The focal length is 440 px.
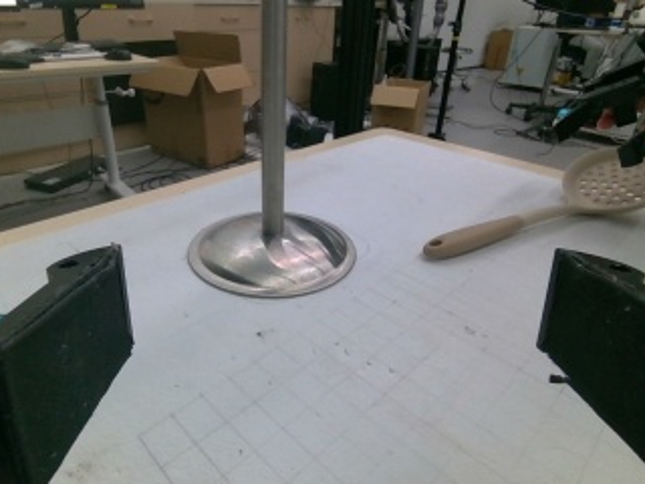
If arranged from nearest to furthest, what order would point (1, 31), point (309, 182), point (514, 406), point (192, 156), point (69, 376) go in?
point (69, 376)
point (514, 406)
point (309, 182)
point (1, 31)
point (192, 156)

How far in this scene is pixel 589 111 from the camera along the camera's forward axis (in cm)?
46.2

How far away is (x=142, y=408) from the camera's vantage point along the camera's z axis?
23.8 centimetres

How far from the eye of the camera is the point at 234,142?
241.5cm

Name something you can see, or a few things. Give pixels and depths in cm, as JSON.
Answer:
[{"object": "perforated spoon", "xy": [619, 182], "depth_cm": 49.2}]

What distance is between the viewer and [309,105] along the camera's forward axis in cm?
335.7

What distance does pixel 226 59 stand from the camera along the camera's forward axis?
230.1 centimetres

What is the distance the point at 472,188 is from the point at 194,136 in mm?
1994

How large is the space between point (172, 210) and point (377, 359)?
285 mm

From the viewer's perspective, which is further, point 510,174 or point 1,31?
point 1,31

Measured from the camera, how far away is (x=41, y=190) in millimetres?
1982

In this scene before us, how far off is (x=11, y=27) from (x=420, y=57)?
2.825 meters

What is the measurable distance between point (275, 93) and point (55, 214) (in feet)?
6.060

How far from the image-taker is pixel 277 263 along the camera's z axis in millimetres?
369

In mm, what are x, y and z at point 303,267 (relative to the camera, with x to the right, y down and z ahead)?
(-17, 21, 366)

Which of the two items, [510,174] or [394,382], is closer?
[394,382]

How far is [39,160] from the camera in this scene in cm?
217.7

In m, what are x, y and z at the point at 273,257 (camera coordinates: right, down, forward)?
(-0.043, 0.013, 0.376)
